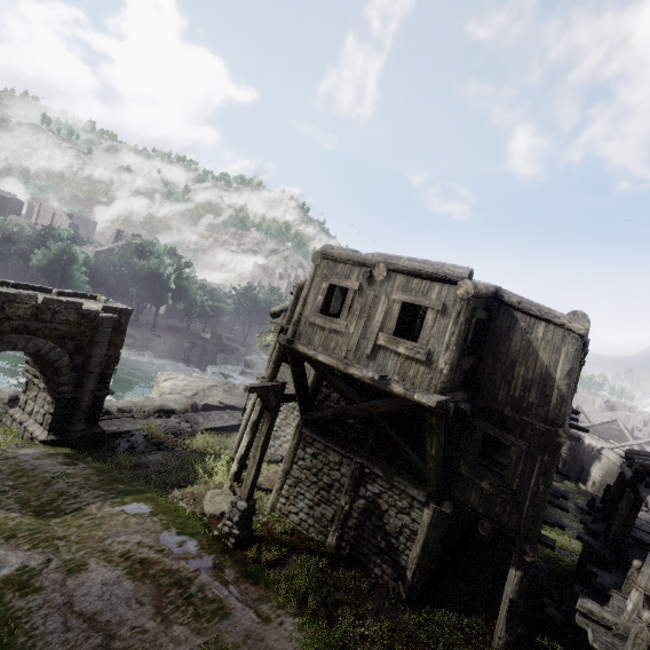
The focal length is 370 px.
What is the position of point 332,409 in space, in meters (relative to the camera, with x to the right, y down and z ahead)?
(0.26, 2.55, 11.23)

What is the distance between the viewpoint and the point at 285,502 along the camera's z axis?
1263cm

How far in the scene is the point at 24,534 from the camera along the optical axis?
9.10 meters

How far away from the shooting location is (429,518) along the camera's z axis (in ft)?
32.5

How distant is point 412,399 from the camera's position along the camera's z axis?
8.40 metres

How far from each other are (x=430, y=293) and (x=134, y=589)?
9.19 meters

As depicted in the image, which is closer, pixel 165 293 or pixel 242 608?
pixel 242 608

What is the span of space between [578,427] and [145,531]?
41.0ft

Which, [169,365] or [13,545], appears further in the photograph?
[169,365]

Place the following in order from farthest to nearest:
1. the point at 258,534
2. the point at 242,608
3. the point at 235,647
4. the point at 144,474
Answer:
the point at 144,474, the point at 258,534, the point at 242,608, the point at 235,647

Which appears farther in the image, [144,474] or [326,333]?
[144,474]

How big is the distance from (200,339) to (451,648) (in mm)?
60141

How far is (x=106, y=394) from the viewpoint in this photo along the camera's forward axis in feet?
53.3

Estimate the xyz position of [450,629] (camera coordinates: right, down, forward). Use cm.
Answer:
(314, 757, 932)

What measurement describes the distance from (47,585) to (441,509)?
893 centimetres

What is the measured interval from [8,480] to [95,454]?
3970mm

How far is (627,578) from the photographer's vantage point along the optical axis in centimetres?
827

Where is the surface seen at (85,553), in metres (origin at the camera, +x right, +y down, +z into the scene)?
(-5.53, 5.28, 8.91)

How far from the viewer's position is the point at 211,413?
952 inches

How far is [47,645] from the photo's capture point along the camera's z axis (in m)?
6.65

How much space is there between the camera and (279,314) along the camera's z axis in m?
17.6

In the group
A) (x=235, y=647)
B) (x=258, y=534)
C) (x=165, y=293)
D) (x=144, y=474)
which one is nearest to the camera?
(x=235, y=647)

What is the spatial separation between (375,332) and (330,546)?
6.90 meters
